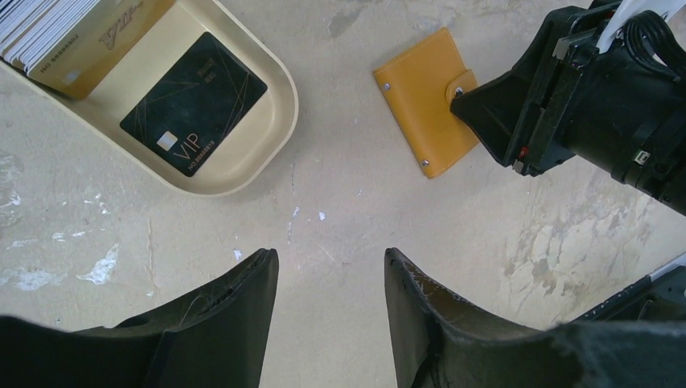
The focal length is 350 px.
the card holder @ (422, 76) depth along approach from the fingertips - 18.2 centimeters
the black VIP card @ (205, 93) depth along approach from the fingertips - 13.0 centimeters
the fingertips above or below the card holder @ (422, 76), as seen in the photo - below
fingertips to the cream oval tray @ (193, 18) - 18.9 centimeters
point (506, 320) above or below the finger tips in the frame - below
